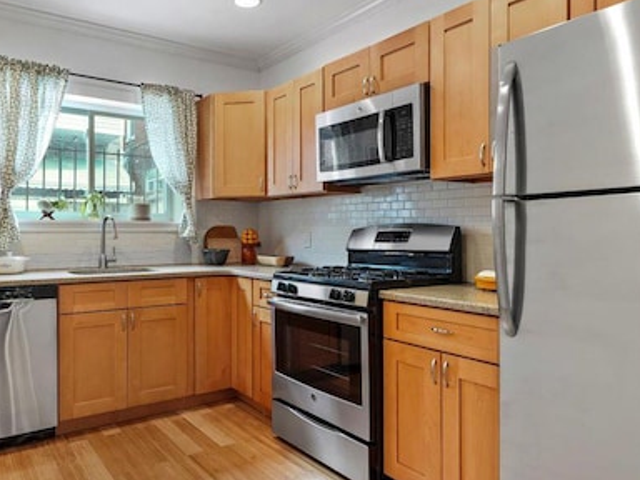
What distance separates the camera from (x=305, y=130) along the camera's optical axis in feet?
10.9

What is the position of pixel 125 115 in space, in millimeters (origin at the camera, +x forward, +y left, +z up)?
(3850, 1546, 985)

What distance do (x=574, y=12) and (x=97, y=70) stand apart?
306cm

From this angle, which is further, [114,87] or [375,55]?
[114,87]

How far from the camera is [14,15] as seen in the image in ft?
10.3

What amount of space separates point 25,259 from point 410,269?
2.41 meters

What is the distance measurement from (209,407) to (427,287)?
6.04 ft

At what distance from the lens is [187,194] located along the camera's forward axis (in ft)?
12.8

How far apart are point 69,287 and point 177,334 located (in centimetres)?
78

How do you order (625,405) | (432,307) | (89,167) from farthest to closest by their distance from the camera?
1. (89,167)
2. (432,307)
3. (625,405)

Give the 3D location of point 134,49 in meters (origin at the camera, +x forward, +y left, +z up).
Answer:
(3.72, 1.44, 1.47)

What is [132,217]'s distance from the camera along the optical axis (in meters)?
3.80

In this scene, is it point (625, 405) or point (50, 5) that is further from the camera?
point (50, 5)

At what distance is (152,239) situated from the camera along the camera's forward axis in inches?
152

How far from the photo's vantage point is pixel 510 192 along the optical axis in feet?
5.32

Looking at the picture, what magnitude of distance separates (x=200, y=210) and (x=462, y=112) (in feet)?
7.87

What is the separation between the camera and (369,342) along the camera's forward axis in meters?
2.34

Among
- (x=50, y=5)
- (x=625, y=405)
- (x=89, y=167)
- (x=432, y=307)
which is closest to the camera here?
(x=625, y=405)

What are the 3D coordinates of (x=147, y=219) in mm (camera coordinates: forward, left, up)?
(3845, 1359, 164)

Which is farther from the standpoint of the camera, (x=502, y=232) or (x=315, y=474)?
(x=315, y=474)

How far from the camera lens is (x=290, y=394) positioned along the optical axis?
2823mm

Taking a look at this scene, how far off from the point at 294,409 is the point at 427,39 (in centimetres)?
206

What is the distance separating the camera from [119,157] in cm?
383
